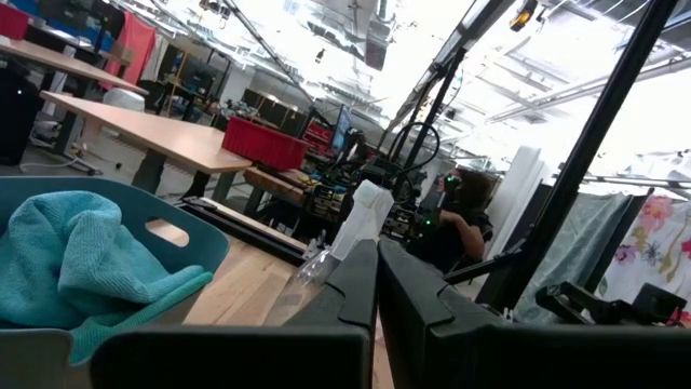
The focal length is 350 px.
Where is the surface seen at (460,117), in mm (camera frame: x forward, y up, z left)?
(5115, 1178, -1646)

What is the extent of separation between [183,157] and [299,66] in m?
4.24

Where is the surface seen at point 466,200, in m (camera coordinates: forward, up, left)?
(1.957, -0.015, -0.665)

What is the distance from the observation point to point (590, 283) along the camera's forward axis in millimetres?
2685

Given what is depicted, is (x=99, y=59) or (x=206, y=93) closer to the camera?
(x=99, y=59)

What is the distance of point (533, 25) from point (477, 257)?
265.6cm

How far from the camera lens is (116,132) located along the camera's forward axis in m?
1.43

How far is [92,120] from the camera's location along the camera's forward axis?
1.42 metres

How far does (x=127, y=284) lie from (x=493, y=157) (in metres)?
5.27

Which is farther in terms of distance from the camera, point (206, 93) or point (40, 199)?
point (206, 93)

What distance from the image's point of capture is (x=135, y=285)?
0.28 m

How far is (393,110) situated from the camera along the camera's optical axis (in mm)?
5232

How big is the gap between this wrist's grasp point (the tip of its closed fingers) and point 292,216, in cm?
202.0

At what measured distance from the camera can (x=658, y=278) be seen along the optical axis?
7.219 ft

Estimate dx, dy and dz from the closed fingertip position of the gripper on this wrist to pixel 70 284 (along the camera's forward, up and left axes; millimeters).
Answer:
(145, -45, 214)

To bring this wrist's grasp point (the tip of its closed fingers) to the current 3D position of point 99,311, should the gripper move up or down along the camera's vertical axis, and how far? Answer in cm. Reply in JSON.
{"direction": "down", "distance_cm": 7.5}

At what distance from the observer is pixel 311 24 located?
5064 mm

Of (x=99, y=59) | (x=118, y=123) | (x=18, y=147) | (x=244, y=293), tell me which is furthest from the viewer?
(x=99, y=59)

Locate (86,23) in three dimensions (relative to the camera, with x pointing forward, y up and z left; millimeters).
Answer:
(3628, 1829, 2742)

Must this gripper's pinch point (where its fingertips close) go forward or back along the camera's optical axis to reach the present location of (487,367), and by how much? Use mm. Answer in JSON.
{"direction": "back", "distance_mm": 67}

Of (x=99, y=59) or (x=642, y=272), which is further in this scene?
(x=99, y=59)

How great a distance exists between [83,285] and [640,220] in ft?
10.56

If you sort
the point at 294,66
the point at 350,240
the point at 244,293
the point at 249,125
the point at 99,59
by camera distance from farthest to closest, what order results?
the point at 294,66
the point at 99,59
the point at 249,125
the point at 244,293
the point at 350,240

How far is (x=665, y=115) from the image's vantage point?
2.92 m

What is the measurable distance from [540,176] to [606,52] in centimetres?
136.2

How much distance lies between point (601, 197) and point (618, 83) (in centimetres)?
298.0

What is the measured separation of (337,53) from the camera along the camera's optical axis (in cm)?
518.7
